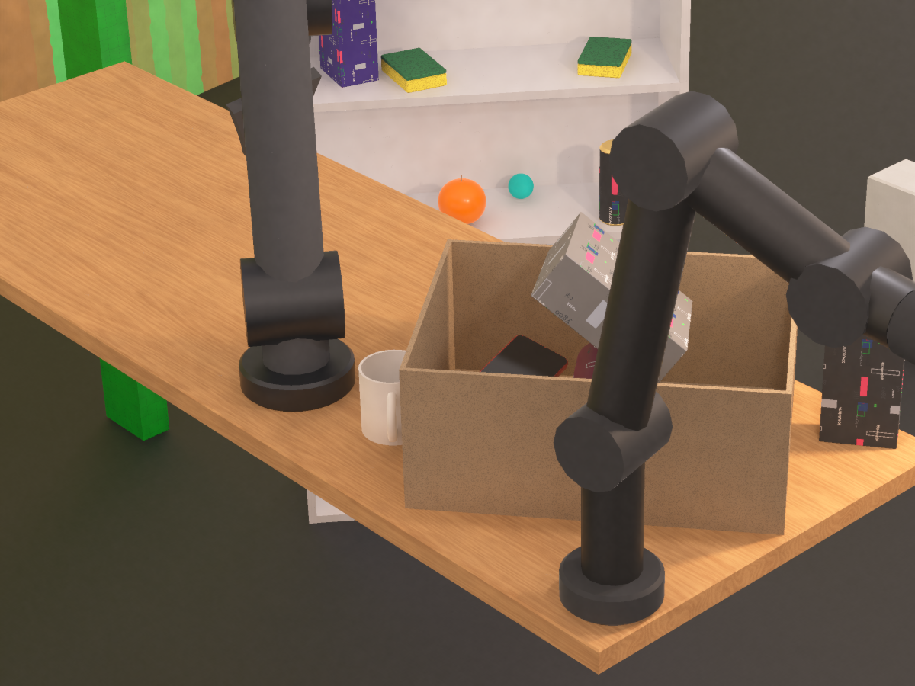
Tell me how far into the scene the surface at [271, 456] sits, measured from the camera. 2.53 metres.
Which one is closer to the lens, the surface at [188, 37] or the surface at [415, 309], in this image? The nearer one is the surface at [415, 309].
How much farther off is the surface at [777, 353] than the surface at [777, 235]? 0.61 metres behind.
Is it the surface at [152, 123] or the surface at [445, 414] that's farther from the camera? The surface at [152, 123] sits farther back.
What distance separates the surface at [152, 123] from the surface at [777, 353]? Straight line: 1.14 metres.
